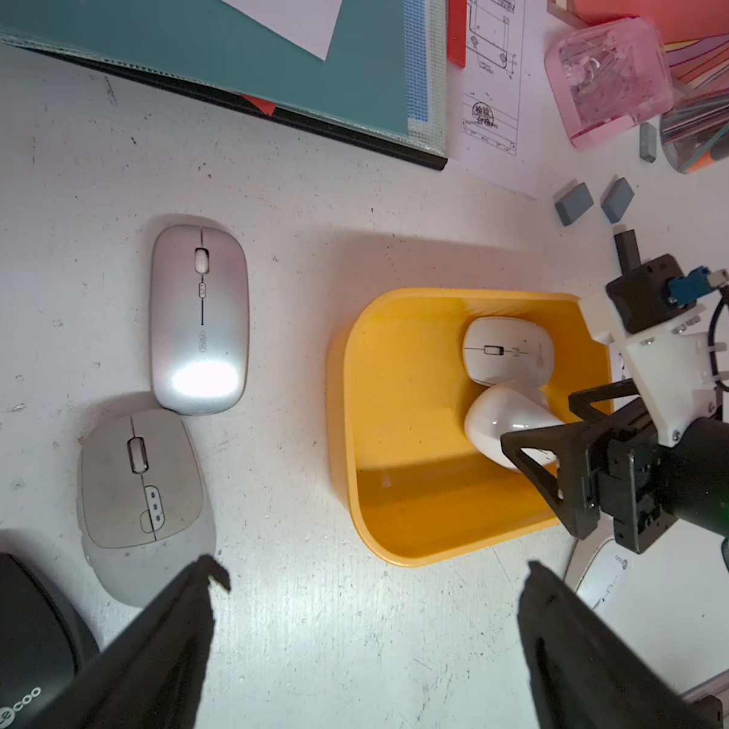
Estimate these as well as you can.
The side of the gripper that the grey mouse at pixel (199, 297) is on is the left.
Distance from the fingertips to the white mouse at pixel (142, 505): one hundred seventy-one millimetres.
In the pointing direction, the distance still to close between the jaws and the grey mouse at pixel (199, 297) is one hundred seventy-two millimetres.
The up/down offset of the grey mouse at pixel (199, 297) from the tool axis, in the gripper's frame, is eight millimetres up.
